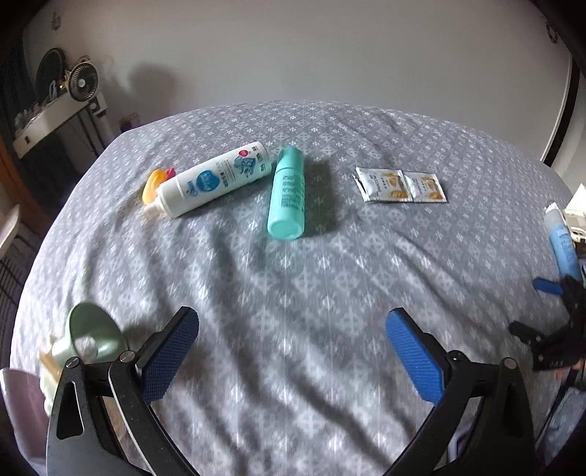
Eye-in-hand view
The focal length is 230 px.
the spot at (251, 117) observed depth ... 0.314 meters
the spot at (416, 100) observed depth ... 0.752 meters
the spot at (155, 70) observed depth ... 0.672 meters
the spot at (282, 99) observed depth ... 0.834 meters
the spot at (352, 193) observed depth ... 0.219 meters
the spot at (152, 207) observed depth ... 0.191 meters
